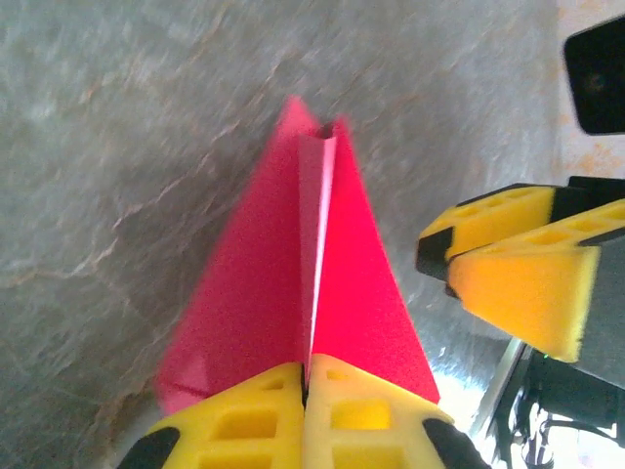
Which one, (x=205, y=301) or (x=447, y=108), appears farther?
(x=447, y=108)

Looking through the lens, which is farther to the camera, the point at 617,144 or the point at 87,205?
the point at 617,144

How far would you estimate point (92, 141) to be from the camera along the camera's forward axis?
8.2 centimetres

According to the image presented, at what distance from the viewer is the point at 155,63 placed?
0.092 meters

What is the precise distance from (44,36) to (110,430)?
0.084 metres

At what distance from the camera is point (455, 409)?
0.826 feet

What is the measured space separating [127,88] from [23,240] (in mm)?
39

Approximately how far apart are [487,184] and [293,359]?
0.226 meters

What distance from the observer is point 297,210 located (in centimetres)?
12.6

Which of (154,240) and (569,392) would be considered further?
(569,392)

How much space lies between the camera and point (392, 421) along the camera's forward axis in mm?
65

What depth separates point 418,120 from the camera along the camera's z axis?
19.6cm

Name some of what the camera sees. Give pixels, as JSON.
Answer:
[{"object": "paper plane", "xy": [356, 293]}]

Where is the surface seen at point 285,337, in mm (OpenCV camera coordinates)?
(-7, 32, 121)

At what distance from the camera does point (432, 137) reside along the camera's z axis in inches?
8.22

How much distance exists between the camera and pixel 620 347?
0.107 metres

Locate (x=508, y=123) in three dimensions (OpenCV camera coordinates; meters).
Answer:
(0.168, -0.094, 0.319)
